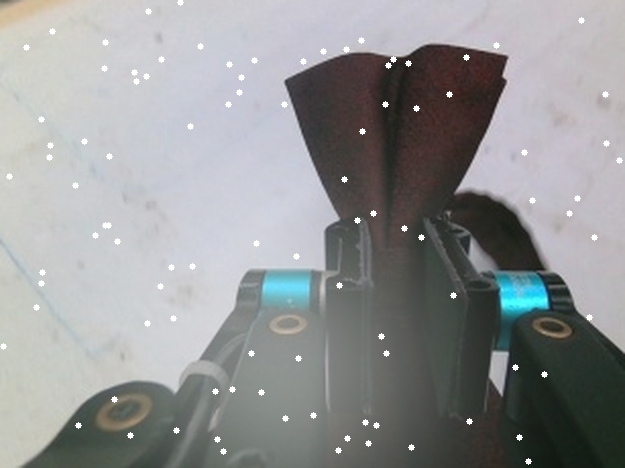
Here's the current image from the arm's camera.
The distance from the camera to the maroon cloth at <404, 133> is eleven centimetres.
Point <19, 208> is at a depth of twenty-three centimetres.
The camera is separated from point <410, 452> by nine centimetres.
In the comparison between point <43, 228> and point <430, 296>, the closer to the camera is point <430, 296>.
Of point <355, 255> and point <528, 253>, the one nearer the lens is point <355, 255>.
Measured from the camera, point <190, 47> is twenty-nine centimetres away.
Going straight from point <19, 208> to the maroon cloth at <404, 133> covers twenty-one centimetres.
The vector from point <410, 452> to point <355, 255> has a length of four centimetres.
